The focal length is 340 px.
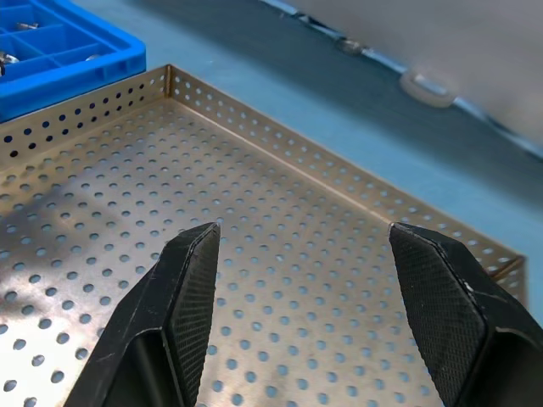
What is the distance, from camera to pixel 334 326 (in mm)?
240

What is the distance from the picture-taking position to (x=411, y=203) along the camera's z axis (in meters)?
0.314

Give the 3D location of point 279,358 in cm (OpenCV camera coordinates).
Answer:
(0.6, 9.9, 21.5)

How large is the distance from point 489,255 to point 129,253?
30.5 cm

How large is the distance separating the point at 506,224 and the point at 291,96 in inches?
11.72

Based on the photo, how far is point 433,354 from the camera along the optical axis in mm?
75

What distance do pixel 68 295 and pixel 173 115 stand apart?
214 mm

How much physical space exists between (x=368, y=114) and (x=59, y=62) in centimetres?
37.0

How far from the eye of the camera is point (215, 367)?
20.2 centimetres

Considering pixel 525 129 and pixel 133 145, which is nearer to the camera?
pixel 133 145

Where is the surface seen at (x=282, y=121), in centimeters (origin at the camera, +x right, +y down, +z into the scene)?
(1.6, -10.0, 40.1)

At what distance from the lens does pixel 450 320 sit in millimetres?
69

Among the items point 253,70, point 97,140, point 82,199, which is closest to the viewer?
point 82,199

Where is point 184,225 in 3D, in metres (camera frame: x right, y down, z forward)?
(-0.067, 0.017, 0.264)

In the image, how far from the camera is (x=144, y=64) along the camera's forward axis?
336mm

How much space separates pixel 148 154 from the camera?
1.008 feet

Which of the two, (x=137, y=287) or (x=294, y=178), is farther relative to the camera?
(x=294, y=178)

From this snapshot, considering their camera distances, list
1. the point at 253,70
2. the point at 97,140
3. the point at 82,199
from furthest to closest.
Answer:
the point at 253,70, the point at 97,140, the point at 82,199

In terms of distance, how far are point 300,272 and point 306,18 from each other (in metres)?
0.557

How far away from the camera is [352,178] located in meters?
0.329

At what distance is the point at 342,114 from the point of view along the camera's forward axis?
446mm

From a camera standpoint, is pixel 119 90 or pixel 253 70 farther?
pixel 253 70

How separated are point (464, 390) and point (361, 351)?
0.603 ft
